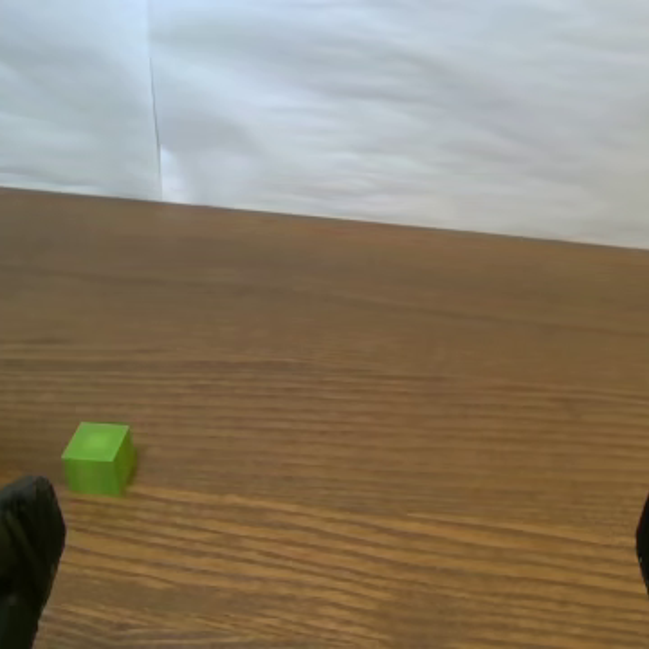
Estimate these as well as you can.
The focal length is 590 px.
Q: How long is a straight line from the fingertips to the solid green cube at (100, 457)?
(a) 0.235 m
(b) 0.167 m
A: (a) 0.235 m
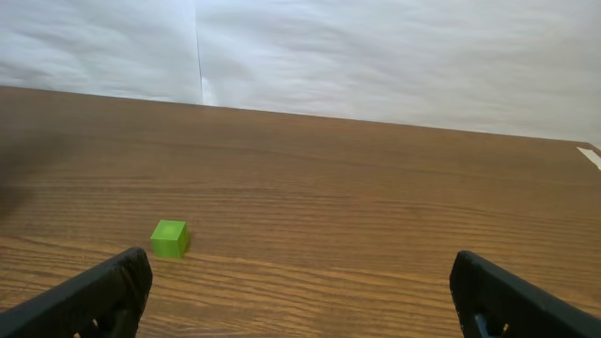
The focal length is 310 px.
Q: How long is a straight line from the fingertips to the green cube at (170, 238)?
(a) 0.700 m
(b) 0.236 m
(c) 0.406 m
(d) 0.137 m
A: (b) 0.236 m
